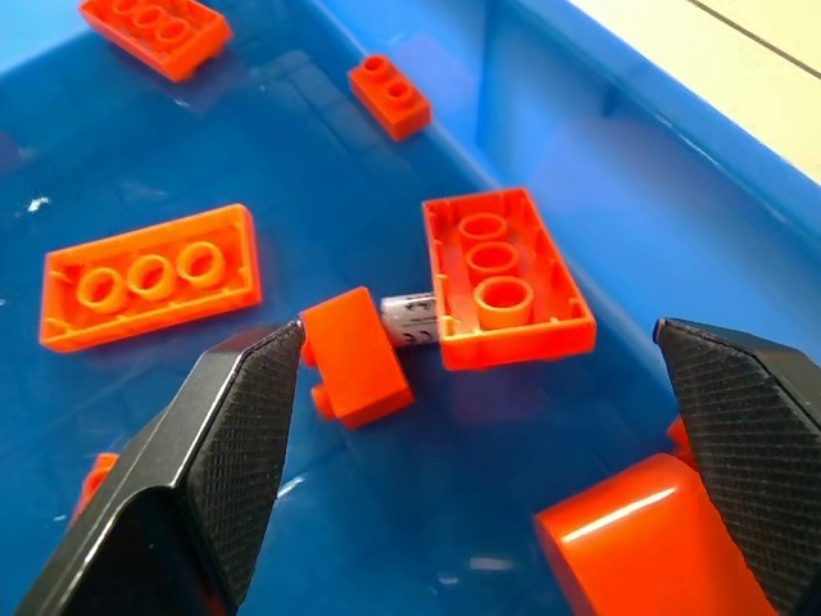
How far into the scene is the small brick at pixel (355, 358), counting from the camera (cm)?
Around 13.0 cm.
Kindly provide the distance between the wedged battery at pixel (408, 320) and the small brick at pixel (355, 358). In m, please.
Around 0.018 m.
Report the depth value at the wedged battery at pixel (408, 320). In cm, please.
Around 13.8 cm.
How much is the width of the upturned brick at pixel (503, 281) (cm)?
Around 3.3 cm.
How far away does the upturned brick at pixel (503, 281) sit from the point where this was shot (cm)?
Around 12.3 cm.
